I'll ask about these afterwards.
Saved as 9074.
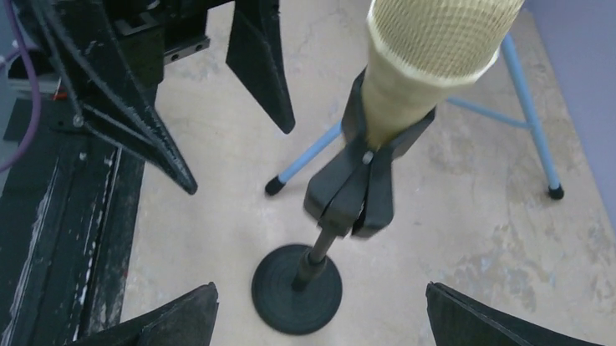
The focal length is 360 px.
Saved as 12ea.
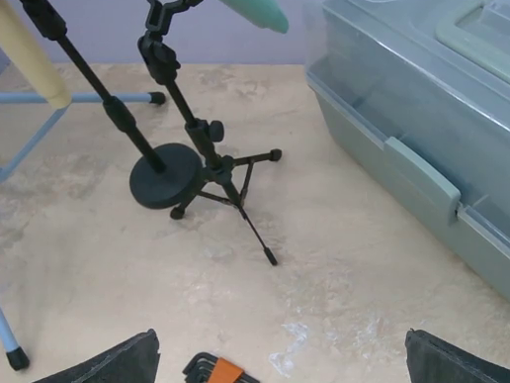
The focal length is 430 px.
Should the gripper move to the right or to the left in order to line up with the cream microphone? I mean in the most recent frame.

Left.

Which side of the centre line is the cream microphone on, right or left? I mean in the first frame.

Right.

